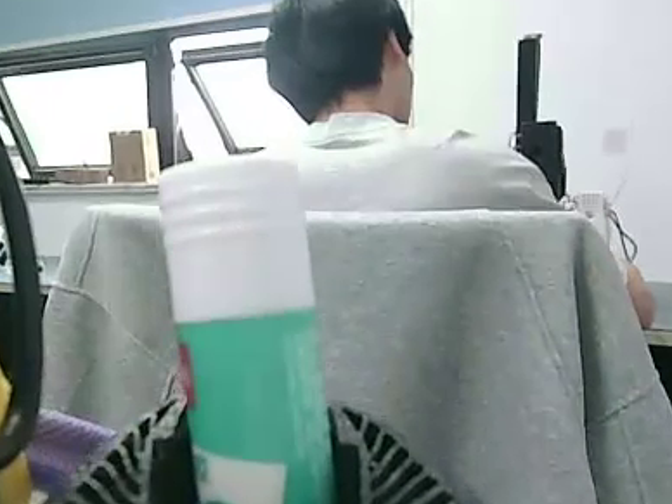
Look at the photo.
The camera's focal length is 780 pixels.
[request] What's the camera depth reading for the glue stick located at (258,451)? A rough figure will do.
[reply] The glue stick located at (258,451) sits about 11 cm away.
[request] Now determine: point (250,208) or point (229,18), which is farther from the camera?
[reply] My answer is point (229,18).
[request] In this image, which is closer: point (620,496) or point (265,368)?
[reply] Point (265,368), I think.
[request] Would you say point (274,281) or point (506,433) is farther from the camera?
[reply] Point (506,433).
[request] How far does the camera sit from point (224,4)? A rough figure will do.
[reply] Maybe 233 cm.
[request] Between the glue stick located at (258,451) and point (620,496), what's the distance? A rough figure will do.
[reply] Approximately 50 cm.
